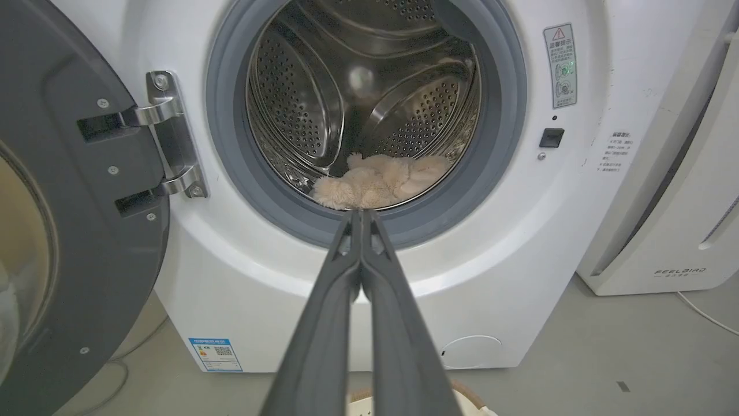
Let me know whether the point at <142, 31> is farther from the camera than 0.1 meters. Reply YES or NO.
YES
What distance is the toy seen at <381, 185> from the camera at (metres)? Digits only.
0.508
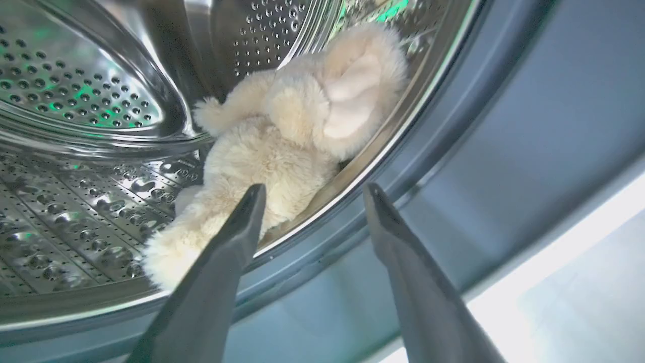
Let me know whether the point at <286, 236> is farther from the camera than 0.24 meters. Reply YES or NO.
NO
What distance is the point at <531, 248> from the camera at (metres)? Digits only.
0.110
